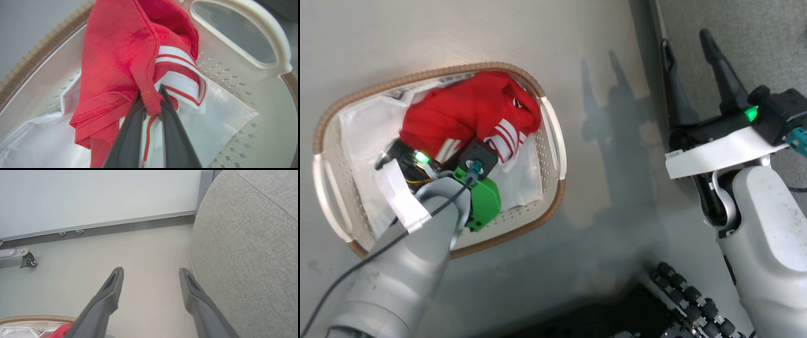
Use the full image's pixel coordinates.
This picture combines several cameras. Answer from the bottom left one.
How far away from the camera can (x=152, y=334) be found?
0.364 meters

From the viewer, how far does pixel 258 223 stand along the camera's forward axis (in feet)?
0.504

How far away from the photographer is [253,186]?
0.176 meters

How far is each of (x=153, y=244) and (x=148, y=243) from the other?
0.020m

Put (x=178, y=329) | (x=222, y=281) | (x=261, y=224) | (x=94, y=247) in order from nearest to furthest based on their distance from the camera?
1. (x=261, y=224)
2. (x=222, y=281)
3. (x=178, y=329)
4. (x=94, y=247)

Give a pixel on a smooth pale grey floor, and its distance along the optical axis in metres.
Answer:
[146, 249], 0.570 metres

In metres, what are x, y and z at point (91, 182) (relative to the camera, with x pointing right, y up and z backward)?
(-0.197, 0.244, -0.484)

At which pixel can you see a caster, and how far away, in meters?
[28, 260], 0.553 meters

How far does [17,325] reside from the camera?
0.951ft

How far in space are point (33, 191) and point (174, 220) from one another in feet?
1.870

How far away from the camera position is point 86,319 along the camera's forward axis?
66mm

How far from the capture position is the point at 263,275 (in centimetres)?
13.5

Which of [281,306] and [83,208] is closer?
[281,306]

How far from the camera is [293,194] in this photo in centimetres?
13.8

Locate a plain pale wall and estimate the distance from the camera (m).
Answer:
(77, 192), 0.503 m

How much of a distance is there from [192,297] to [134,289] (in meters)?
0.395

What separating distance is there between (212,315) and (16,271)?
0.808 m

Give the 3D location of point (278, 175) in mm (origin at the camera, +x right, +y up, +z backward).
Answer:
(151, 92, -162)

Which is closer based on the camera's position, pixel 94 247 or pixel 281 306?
pixel 281 306

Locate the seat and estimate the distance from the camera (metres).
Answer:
[263,243], 0.143 metres

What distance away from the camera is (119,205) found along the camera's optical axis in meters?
0.551
